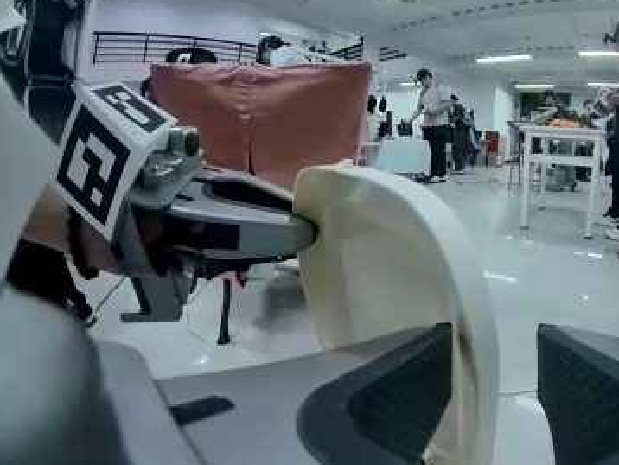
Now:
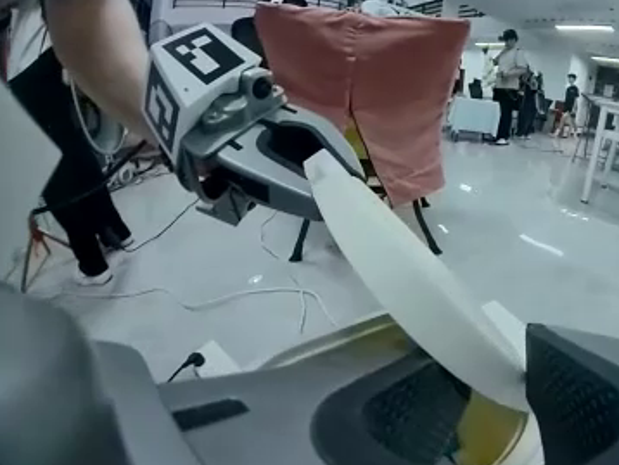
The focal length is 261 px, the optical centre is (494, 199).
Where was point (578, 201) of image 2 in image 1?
[518, 227]
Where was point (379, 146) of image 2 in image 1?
hidden
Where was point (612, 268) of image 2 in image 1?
[562, 291]
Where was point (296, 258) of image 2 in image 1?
[224, 340]
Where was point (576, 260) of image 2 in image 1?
[524, 290]
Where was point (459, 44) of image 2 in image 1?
[363, 88]
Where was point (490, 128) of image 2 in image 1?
[422, 168]
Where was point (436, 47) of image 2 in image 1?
[337, 94]
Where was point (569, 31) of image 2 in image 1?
[490, 64]
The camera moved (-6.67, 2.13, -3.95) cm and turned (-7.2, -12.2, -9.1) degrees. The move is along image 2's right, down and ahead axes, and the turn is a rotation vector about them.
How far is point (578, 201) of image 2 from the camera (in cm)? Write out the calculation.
Same point in image 1: (518, 227)
Lens distortion: small
With the camera's turn undone = (518, 227) rotated by (7.2, 12.2, 9.1) degrees = (573, 203)
Disparity in x = 573 - 578 = -5 px, too small to triangulate
Estimated depth: about 209.4 cm
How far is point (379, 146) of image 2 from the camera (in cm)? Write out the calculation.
Same point in image 1: hidden, so can't triangulate
Estimated depth: about 79.0 cm
